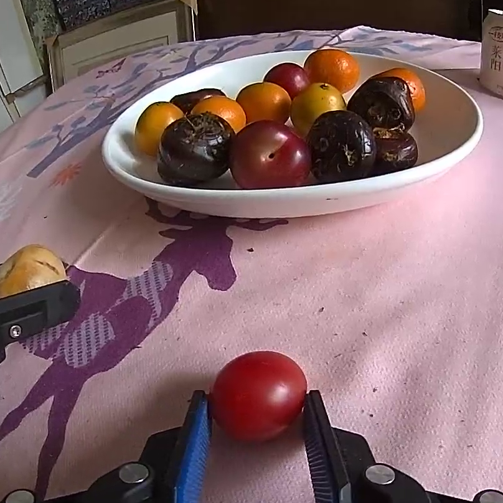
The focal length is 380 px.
Input: gripper aperture needed for the small red tomato at (x=257, y=393)?
Output: 1.2 inches
Input: Say which is nearer to the lens: the white bowl at (x=447, y=129) or the red fruit at (x=267, y=155).
Output: the red fruit
Input: How far does the camera sit from the small red tomato at (x=257, y=393)?
Output: 4.4 inches
